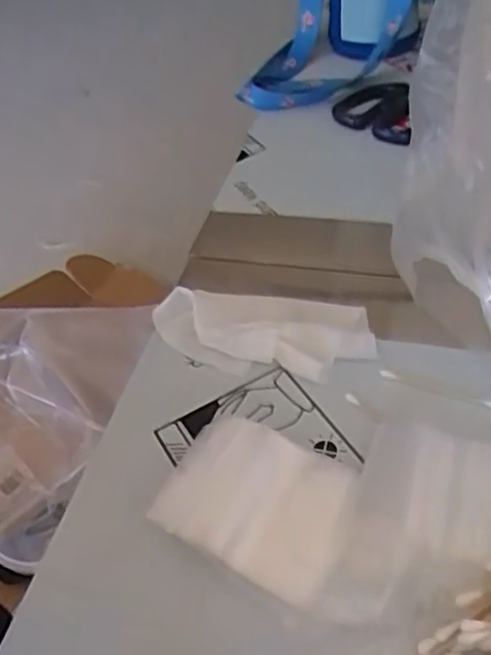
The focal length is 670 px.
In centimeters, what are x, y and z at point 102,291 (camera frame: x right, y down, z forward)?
(-24.9, -6.3, 117.9)

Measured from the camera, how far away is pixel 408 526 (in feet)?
1.086

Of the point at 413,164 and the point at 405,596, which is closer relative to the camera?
the point at 405,596

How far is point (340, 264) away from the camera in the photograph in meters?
0.500

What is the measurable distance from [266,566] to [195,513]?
1.72 inches

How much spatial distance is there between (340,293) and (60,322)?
0.569m

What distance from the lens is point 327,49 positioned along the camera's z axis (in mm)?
761

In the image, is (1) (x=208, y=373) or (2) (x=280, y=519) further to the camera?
(1) (x=208, y=373)

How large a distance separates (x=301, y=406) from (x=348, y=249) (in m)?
0.155

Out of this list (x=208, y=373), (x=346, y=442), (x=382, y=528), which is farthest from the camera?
(x=208, y=373)

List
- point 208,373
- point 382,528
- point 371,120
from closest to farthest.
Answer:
point 382,528
point 208,373
point 371,120

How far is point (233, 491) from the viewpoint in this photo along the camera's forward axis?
0.341 metres

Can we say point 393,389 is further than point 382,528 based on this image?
Yes

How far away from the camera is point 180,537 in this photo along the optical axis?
13.00 inches

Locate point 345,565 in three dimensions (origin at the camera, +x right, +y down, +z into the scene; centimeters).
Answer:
(4.8, 11.5, 32.1)

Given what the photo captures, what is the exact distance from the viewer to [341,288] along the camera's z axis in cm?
47.9

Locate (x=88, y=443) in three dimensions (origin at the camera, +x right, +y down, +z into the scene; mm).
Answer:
(-205, 152, 882)

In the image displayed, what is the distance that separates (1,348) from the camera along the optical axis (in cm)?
97.4

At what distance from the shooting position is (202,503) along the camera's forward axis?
338mm

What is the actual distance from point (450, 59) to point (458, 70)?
0.017m

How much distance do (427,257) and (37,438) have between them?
2.324 feet

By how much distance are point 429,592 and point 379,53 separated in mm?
556

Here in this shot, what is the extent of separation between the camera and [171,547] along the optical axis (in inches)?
12.94
